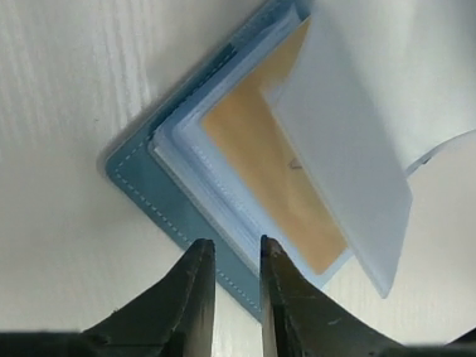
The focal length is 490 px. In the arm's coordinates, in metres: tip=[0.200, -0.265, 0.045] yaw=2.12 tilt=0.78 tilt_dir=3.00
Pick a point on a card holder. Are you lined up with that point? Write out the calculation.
Card holder: pixel (154, 178)
Where the gripper would land, going straight down: (198, 225)
Offset right in the image ~ -0.015 m
Offset up in the image ~ 0.020 m
Image right, in the arm's axes = (cos(yaw), sin(yaw)) = (cos(2.12), sin(2.12)) = (-0.522, 0.853)
Image up, in the arm's axes = (-sin(yaw), cos(yaw)) = (-0.853, -0.522)
Move = offset right * image right + offset up * image up = -0.015 * (-0.522, 0.853) + 0.020 * (-0.853, -0.522) = (-0.009, -0.023) m
Target = tip + move = (0.200, -0.265) + (-0.009, -0.023) = (0.191, -0.288) m
Length of the move = sqrt((-0.009)**2 + (-0.023)**2) = 0.025 m
Lined up (within 0.02 m)? 0.025 >= 0.02, so no
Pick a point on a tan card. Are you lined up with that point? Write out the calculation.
Tan card: pixel (258, 154)
Where the gripper would land, going straight down: (198, 225)
Offset right in the image ~ 0.021 m
Offset up in the image ~ 0.023 m
Image right, in the arm's axes = (cos(yaw), sin(yaw)) = (cos(2.12), sin(2.12)) = (-0.522, 0.853)
Image up, in the arm's axes = (-sin(yaw), cos(yaw)) = (-0.853, -0.522)
Move = offset right * image right + offset up * image up = 0.021 * (-0.522, 0.853) + 0.023 * (-0.853, -0.522) = (-0.031, 0.006) m
Target = tip + move = (0.200, -0.265) + (-0.031, 0.006) = (0.169, -0.259) m
Length of the move = sqrt((-0.031)**2 + 0.006**2) = 0.032 m
Lined up (within 0.02 m)? 0.032 >= 0.02, so no
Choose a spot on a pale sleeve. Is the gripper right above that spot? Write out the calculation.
Pale sleeve: pixel (403, 73)
Where the gripper would land, going straight down: (198, 225)
Offset right in the image ~ 0.086 m
Offset up in the image ~ 0.048 m
Image right, in the arm's axes = (cos(yaw), sin(yaw)) = (cos(2.12), sin(2.12)) = (-0.522, 0.853)
Image up, in the arm's axes = (-sin(yaw), cos(yaw)) = (-0.853, -0.522)
Move = offset right * image right + offset up * image up = 0.086 * (-0.522, 0.853) + 0.048 * (-0.853, -0.522) = (-0.086, 0.048) m
Target = tip + move = (0.200, -0.265) + (-0.086, 0.048) = (0.114, -0.217) m
Length of the move = sqrt((-0.086)**2 + 0.048**2) = 0.098 m
Lined up (within 0.02 m)? 0.098 >= 0.02, so no
